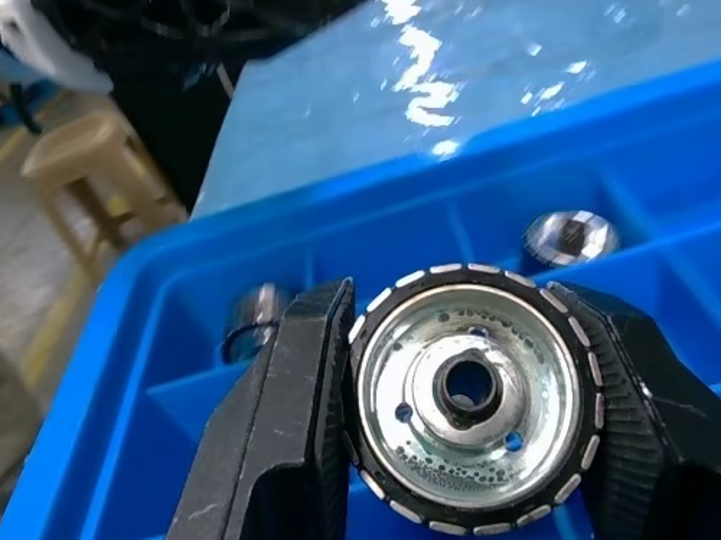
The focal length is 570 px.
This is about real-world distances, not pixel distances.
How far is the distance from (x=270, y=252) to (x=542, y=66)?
0.24 meters

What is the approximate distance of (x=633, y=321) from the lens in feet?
0.25

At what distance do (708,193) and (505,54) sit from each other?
0.23 meters

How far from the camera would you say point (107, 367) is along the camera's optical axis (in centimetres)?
16.2

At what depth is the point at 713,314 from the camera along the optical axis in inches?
5.64

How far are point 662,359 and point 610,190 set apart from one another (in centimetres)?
12.6

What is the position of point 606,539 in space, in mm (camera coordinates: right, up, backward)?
(32, -35, -73)

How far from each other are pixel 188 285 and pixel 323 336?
131 millimetres

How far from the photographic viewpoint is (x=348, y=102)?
1.288 ft

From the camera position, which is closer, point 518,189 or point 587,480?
point 587,480

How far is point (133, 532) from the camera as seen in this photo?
0.470 ft

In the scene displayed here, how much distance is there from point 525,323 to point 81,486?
0.382ft

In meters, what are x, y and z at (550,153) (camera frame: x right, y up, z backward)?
(0.061, 0.038, -0.179)

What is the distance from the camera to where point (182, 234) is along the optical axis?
0.19 m

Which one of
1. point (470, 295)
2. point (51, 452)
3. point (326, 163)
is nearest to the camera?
point (470, 295)

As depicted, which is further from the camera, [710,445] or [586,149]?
[586,149]

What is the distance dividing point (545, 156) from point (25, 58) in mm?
150

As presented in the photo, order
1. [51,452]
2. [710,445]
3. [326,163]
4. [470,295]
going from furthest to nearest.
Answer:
[326,163] > [51,452] > [470,295] > [710,445]

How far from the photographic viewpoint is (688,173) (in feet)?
0.60

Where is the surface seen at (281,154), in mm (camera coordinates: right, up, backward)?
(-50, 74, -363)

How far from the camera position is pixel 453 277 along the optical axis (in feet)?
0.27

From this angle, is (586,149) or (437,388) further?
(586,149)

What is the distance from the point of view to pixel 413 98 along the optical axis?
0.37 m
